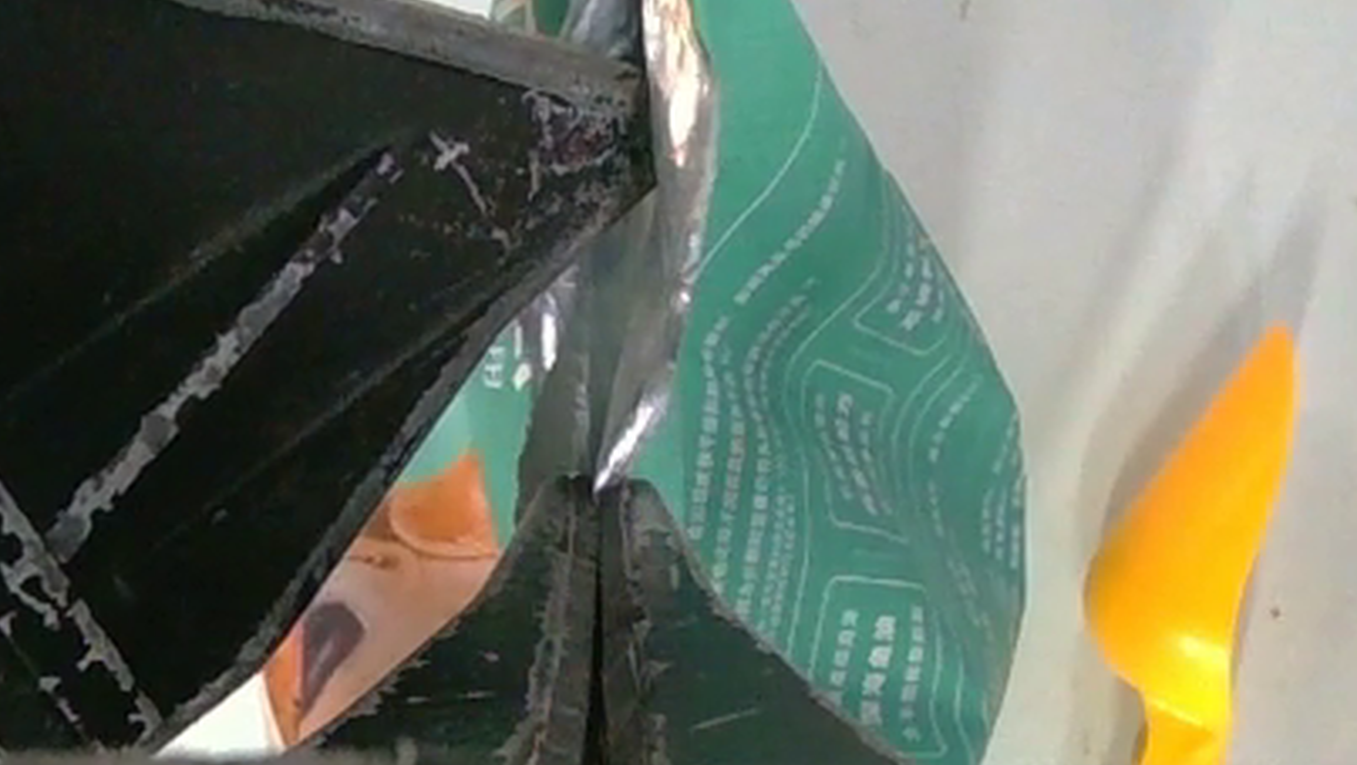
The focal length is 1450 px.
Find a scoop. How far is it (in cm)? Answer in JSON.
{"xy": [1173, 561], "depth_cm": 41.3}
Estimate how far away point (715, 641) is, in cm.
9.9
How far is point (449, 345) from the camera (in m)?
0.133
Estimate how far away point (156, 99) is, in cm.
10.3
